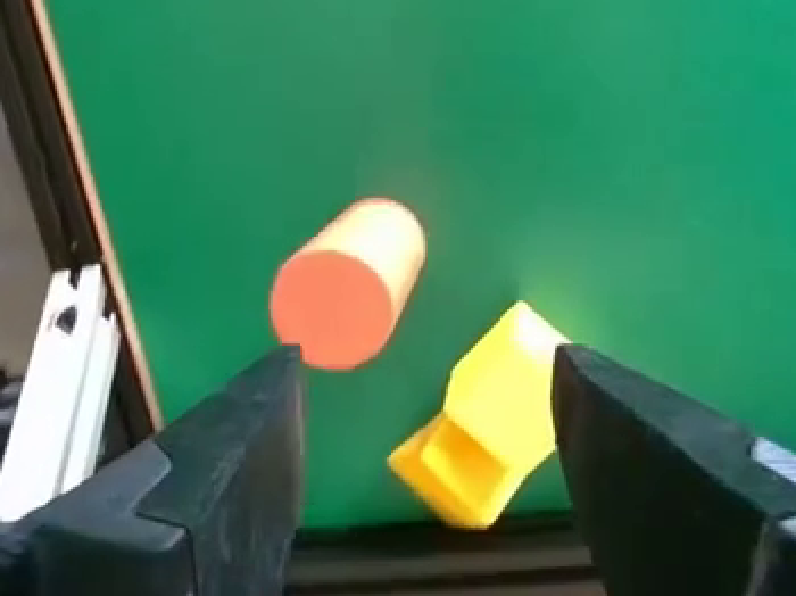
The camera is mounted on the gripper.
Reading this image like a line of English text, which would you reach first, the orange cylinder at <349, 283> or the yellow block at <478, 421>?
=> The orange cylinder
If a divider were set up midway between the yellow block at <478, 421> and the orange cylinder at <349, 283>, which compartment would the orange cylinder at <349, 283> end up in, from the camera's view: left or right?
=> Left
